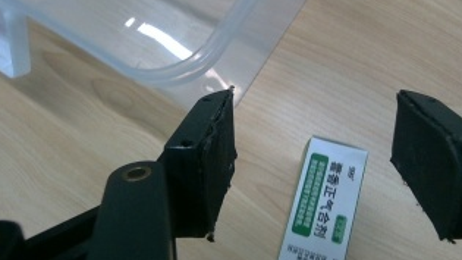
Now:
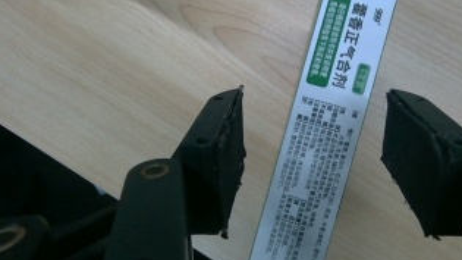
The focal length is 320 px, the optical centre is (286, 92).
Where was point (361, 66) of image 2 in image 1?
[339, 218]
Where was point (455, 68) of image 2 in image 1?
hidden
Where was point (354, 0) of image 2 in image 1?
[331, 159]
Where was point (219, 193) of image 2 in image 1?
on the gripper
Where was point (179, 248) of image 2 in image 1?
on the gripper
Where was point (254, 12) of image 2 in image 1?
[251, 143]
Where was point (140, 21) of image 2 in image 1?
[148, 149]
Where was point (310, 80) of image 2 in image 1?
[295, 229]
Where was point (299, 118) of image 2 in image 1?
out of view
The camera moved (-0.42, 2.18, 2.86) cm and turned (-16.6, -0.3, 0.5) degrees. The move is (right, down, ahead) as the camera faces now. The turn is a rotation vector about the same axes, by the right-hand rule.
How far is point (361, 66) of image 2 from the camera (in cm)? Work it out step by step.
Match in image 1: (339, 218)
Lens distortion: small
With the camera's turn undone = (339, 218) rotated by (16.6, 0.3, -0.5) degrees = (338, 119)
Disparity in y = 119 - 66 = 53 px
Pixels from centre = 119 - 92 = 27 px
Depth = (focal length · move down - pixels from centre · move ahead) / disparity = (320 · 2.18 - 27 · 2.86) / 53 = (697.6 - 77.22) / 53 = 620.38 / 53 = 11.7 cm
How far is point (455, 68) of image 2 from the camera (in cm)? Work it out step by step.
Match in image 1: hidden, so can't triangulate
Depth by eye ≈ 21.0 cm
